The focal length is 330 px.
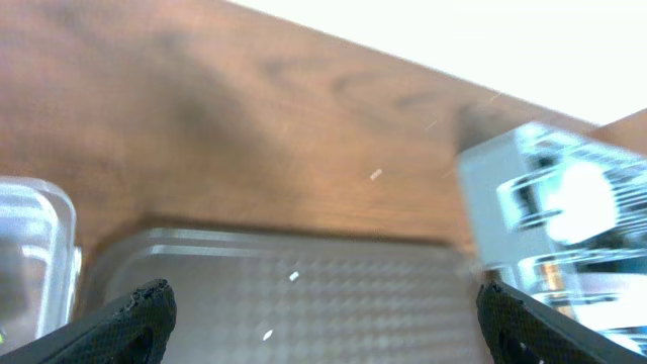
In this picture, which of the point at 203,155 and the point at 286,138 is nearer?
the point at 203,155

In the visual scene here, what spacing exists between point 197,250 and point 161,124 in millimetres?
122

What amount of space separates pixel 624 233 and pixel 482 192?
0.39 metres

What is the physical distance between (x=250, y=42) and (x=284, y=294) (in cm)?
28.4

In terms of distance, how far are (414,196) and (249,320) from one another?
25.1 centimetres

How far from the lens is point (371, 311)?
334mm

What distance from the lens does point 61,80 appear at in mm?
276

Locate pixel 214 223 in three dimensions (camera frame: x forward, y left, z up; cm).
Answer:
(29.4, 10.0, -3.7)

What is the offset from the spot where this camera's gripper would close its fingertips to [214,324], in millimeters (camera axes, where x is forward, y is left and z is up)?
(170, 89, -81)

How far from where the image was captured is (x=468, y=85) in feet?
1.91

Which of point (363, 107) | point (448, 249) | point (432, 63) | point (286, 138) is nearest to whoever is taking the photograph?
point (286, 138)

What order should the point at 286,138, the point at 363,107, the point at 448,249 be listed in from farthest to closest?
the point at 363,107
the point at 448,249
the point at 286,138

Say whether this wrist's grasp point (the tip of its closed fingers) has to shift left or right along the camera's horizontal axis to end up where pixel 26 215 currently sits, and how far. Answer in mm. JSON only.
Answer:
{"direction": "left", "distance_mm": 175}

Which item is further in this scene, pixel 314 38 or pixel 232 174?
pixel 314 38

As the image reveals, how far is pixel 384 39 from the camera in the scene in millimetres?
476

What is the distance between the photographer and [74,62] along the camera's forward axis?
0.29 metres

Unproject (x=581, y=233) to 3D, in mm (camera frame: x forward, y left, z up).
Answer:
(444, -350, -69)

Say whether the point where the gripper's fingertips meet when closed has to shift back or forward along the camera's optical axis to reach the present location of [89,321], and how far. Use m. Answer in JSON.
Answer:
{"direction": "back", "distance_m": 0.027}

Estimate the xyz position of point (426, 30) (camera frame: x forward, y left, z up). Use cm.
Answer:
(46.6, -14.3, 21.7)

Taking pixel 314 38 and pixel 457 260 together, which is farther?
pixel 314 38

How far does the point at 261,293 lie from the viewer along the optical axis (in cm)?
29.1

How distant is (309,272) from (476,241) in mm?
249

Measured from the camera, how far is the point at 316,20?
1.426 feet

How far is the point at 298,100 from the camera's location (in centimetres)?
38.9

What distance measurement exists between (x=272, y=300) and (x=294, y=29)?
333 mm

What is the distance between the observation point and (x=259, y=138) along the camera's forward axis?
0.35m

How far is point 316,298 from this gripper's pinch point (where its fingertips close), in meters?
0.23
